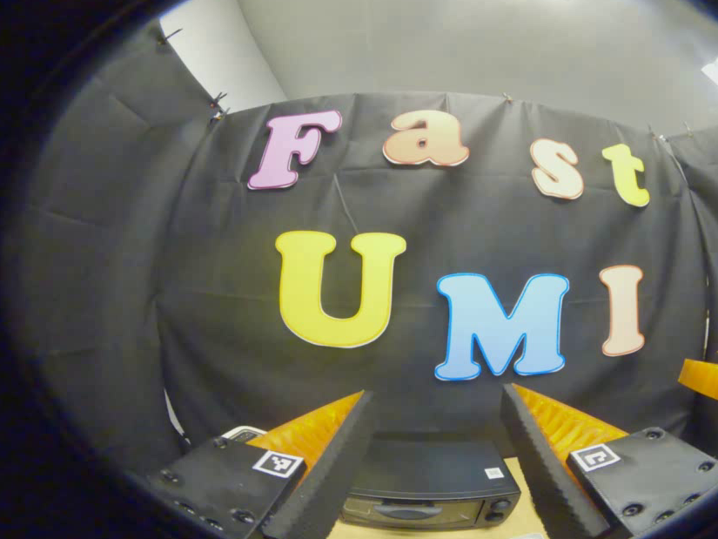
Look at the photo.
When the spot at (221, 309) and the spot at (427, 287) are compared by camera distance, the farther is the spot at (221, 309).
As the crow flies, the spot at (428, 416) to the spot at (649, 255) is 895 millimetres.
Comparing the spot at (428, 416) and the spot at (229, 281), the more distant object is the spot at (229, 281).
The spot at (444, 260) sits 682 millimetres from the camera.
The spot at (427, 287) and the spot at (202, 315) sit about 715 millimetres from each other.
The spot at (649, 255) sits 509 millimetres from the camera.
The range from the camera to the spot at (202, 315) is 799 millimetres.
